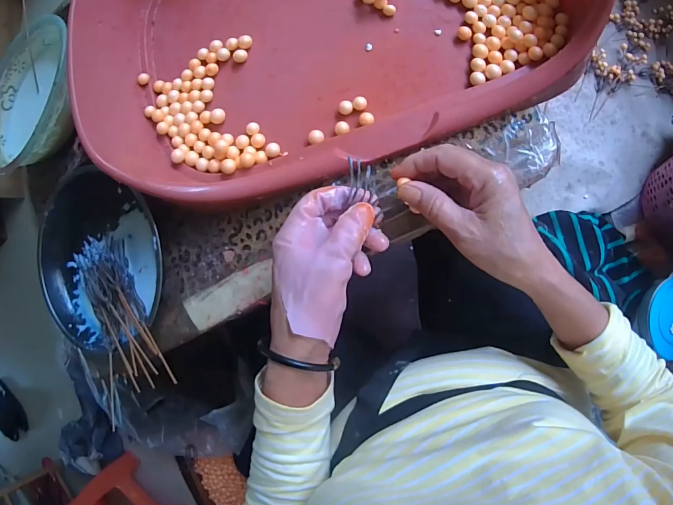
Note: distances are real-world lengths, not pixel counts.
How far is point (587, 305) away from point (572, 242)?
435mm

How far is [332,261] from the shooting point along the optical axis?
28.0 centimetres

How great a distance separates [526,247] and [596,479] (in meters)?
0.16

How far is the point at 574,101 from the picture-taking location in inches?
28.41

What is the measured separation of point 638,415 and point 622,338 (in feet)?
0.23

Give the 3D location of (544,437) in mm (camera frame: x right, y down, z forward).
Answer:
(132, 117, 216)

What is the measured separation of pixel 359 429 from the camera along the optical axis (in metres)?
0.33

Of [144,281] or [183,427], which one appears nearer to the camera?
[144,281]

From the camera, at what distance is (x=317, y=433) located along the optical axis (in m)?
0.31

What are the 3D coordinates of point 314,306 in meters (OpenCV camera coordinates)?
(-0.015, 0.036, 0.273)

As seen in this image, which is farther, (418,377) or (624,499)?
(418,377)

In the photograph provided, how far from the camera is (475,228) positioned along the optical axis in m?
0.27

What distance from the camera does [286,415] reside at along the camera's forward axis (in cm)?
28.5

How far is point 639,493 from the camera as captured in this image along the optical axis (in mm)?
152

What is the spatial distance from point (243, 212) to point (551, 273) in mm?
274

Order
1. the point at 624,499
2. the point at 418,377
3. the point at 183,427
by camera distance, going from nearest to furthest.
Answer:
the point at 624,499 → the point at 418,377 → the point at 183,427

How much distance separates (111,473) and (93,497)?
0.320 feet

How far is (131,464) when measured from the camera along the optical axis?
3.127 feet

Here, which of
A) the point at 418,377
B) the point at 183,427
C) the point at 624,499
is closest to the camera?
the point at 624,499

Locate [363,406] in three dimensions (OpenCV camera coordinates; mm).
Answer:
(23, 135, 339)

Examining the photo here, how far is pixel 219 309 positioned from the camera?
38.8cm

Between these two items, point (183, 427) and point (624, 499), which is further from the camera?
point (183, 427)

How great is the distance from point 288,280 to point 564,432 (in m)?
0.21
